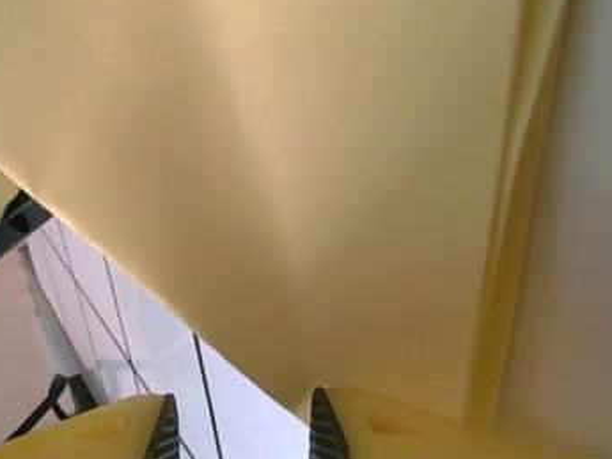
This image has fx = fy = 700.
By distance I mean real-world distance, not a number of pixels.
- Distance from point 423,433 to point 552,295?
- 2.0 centimetres.
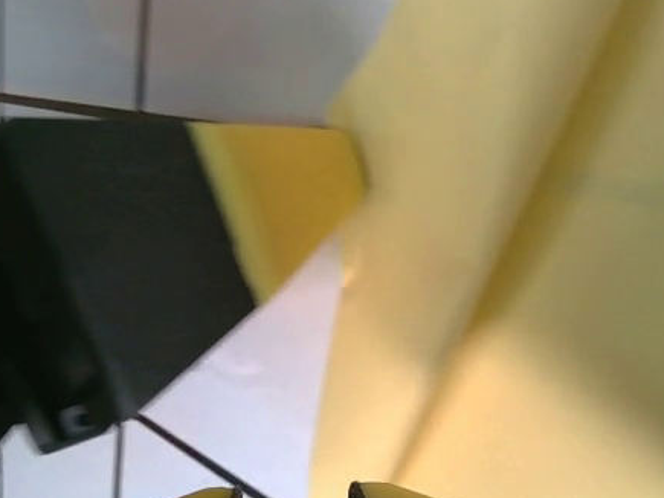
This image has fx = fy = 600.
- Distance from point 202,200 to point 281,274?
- 2.1 centimetres.
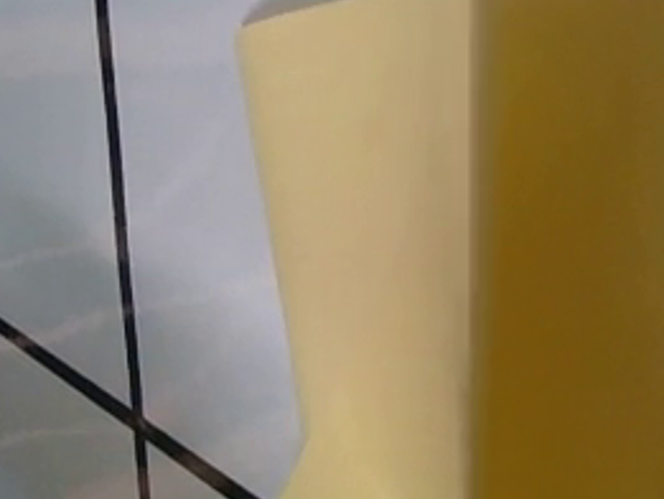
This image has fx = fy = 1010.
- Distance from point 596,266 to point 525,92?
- 1.6 centimetres.
